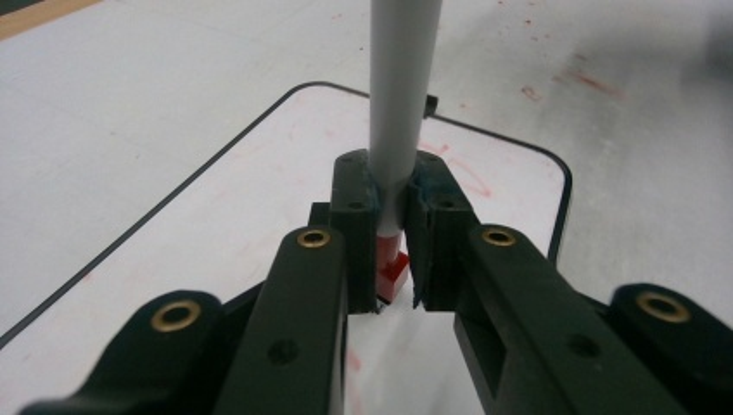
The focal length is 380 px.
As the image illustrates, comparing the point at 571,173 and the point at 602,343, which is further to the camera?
the point at 571,173

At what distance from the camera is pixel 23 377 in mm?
121

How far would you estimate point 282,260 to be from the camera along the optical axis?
0.069 metres

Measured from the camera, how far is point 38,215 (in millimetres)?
167

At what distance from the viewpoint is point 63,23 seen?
288 mm

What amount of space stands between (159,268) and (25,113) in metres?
0.154

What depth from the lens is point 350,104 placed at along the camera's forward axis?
0.221m

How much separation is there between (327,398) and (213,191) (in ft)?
0.491

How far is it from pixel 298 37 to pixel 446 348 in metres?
0.245

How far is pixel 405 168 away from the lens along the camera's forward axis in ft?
0.309

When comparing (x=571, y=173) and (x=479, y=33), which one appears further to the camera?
(x=479, y=33)

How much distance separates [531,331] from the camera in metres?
0.053

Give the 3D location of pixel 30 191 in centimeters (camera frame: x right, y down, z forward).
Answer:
(-15.9, -0.8, 17.6)

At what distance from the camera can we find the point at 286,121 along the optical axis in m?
0.209

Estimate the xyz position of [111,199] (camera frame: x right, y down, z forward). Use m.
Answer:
(-0.119, -0.004, 0.173)

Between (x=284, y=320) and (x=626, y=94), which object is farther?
(x=626, y=94)

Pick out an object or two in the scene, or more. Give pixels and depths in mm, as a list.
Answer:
- board (215, 225): 162 mm

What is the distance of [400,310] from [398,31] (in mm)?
99
